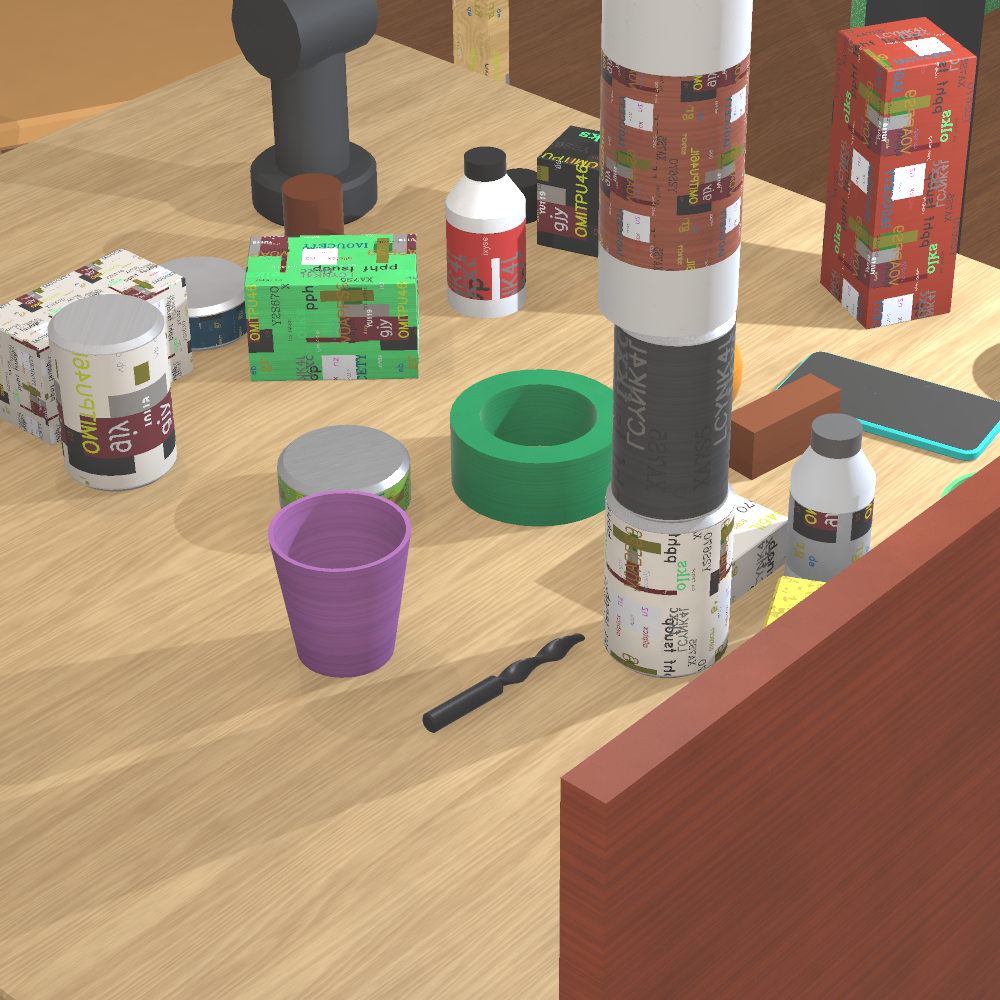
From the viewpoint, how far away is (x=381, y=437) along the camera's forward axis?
63.90 inches

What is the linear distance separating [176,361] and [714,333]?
1.722 feet

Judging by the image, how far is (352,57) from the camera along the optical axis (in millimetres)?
2203

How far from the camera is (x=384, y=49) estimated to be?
2.216 metres

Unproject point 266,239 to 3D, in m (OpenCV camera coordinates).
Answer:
(-0.164, -0.183, 1.761)

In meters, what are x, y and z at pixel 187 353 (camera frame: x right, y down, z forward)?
(-0.218, -0.102, 1.750)

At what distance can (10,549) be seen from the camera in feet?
5.194

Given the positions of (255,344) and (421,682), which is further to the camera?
(255,344)

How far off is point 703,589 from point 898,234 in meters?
0.440

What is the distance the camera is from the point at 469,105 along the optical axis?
6.953ft

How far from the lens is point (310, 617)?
1.444m

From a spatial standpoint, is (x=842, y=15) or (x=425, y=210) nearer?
(x=425, y=210)

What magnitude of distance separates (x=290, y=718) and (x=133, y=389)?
273 millimetres

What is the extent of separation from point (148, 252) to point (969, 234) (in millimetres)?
1720

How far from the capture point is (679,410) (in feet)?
4.463

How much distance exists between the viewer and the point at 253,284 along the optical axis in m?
1.707

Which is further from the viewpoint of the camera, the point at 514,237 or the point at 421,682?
the point at 514,237

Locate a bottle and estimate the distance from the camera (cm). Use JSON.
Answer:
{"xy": [829, 501], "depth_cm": 148.6}
